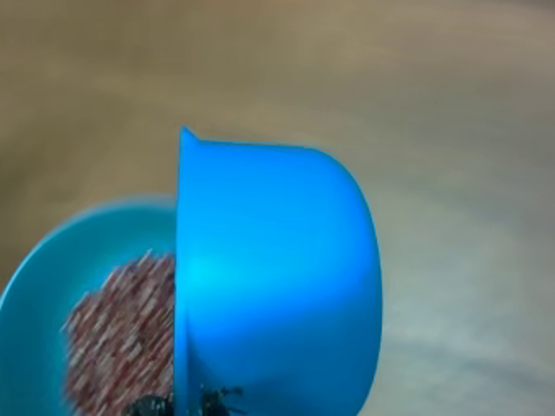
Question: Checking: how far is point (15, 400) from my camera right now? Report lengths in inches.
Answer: 11 inches.

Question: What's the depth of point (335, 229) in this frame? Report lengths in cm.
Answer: 12 centimetres.

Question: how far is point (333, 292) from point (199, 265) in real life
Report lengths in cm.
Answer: 3 centimetres.

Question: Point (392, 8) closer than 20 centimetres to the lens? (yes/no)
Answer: No.

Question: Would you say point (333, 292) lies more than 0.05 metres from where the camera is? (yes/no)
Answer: Yes.

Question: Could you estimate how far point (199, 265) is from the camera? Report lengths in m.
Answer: 0.11 metres.

